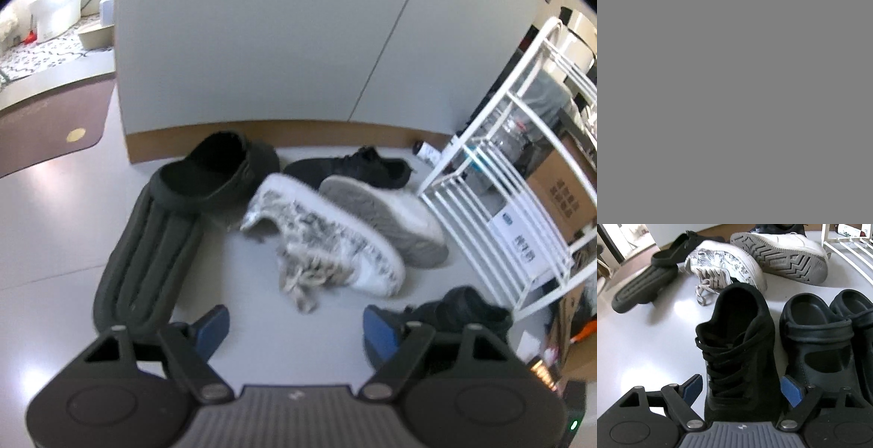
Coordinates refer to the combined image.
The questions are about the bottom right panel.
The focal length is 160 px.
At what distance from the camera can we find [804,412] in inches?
2.45

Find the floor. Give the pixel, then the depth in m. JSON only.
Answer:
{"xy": [643, 331], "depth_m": 0.433}

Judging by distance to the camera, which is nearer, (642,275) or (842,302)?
(842,302)

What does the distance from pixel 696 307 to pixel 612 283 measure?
0.993 metres

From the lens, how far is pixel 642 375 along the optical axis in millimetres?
347

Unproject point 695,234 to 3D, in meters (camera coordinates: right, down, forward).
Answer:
(-0.144, -0.366, 0.477)

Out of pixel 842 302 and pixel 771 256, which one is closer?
pixel 842 302

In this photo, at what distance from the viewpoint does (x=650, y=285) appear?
17.49 inches

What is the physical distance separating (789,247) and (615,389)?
607mm

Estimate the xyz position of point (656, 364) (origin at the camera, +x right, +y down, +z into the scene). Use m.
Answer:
(-0.191, 0.069, 0.352)

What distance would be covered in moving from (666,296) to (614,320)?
308 mm

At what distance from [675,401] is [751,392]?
0.137 meters

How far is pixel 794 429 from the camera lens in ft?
0.168

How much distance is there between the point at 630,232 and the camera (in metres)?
1.710

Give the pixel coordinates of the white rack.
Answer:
[872,258]

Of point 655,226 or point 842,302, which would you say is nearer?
point 842,302

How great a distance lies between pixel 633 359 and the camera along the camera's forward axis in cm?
38.7

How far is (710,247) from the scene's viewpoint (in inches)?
15.66

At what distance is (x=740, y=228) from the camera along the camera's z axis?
1.793 ft
